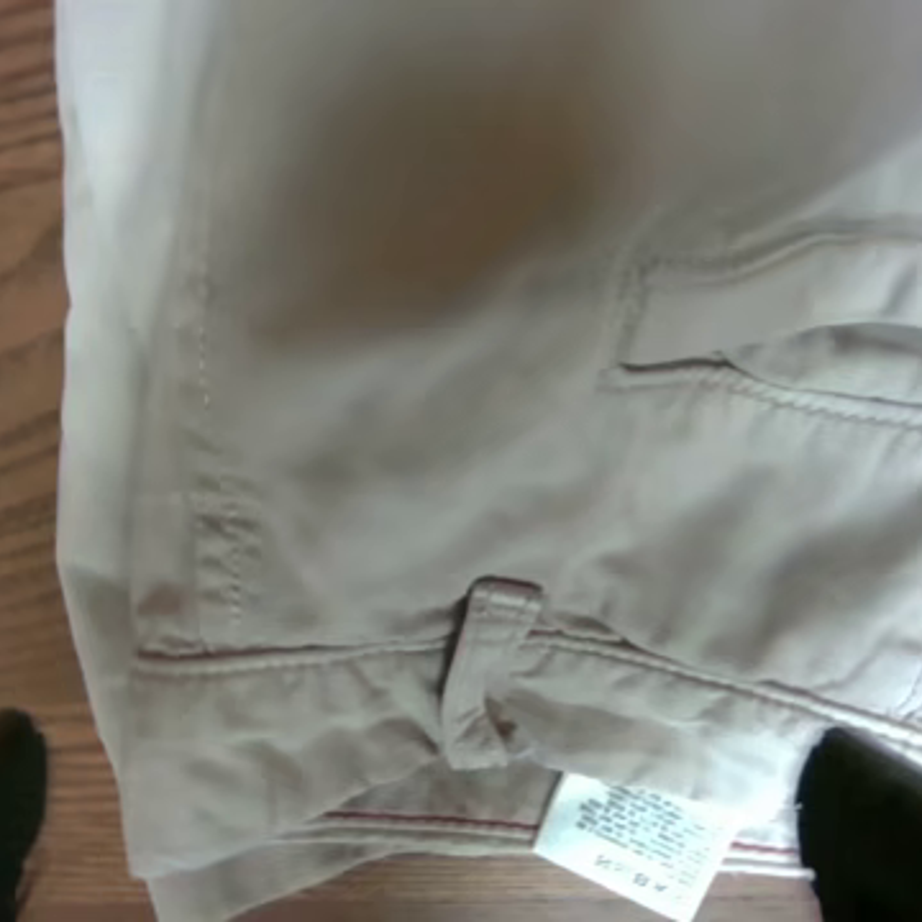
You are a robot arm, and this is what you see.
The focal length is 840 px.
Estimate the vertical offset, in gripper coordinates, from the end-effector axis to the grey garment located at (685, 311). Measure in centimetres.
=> Up by 3.1 centimetres
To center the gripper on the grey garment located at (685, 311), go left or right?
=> Right
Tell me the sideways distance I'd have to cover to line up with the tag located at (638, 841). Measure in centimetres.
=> Right by 5.1 centimetres
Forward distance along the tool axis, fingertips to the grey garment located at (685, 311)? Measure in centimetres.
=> Approx. 7.5 centimetres
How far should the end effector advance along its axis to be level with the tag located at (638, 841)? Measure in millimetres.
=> Approx. 68 millimetres
